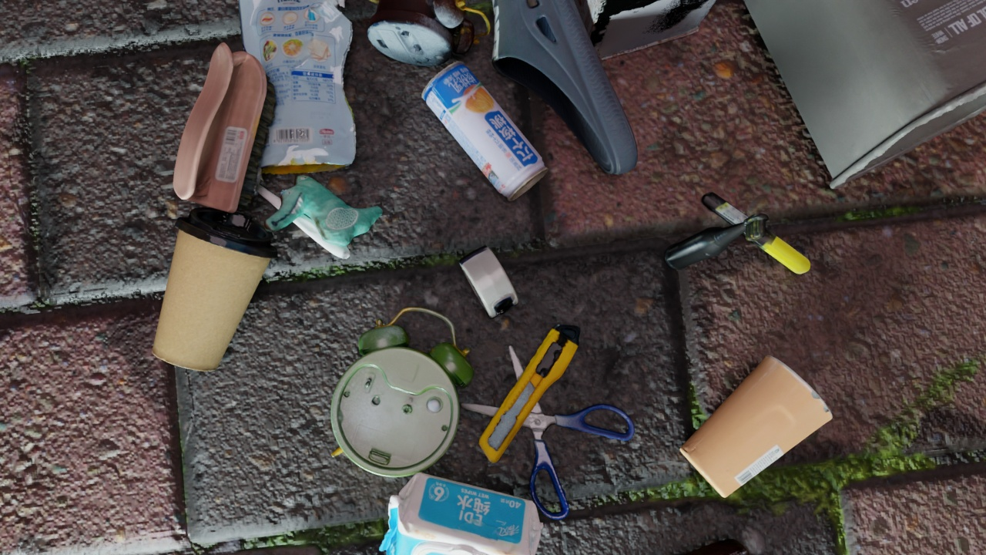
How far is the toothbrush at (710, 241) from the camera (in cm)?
59.7
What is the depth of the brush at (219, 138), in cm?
64.6
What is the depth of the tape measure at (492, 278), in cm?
66.6
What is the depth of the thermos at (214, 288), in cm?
65.6
